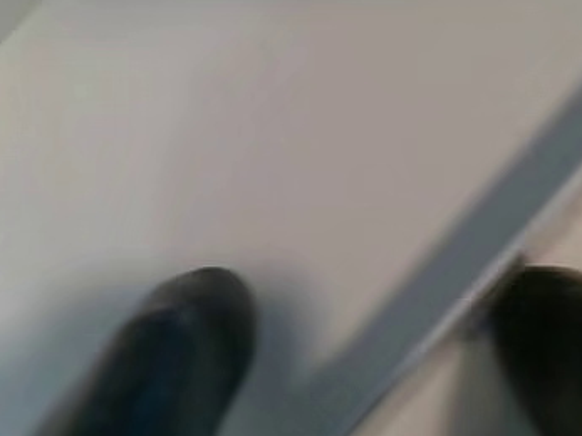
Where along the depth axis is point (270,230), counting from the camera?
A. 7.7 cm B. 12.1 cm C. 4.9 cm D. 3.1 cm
B. 12.1 cm
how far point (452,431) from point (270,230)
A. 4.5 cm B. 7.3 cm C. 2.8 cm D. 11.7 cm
A. 4.5 cm
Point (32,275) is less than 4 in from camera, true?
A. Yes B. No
B. No
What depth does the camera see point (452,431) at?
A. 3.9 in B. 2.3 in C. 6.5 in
A. 3.9 in
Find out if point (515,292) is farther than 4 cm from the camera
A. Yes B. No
A. Yes
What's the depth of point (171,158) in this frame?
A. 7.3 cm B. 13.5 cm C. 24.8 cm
B. 13.5 cm
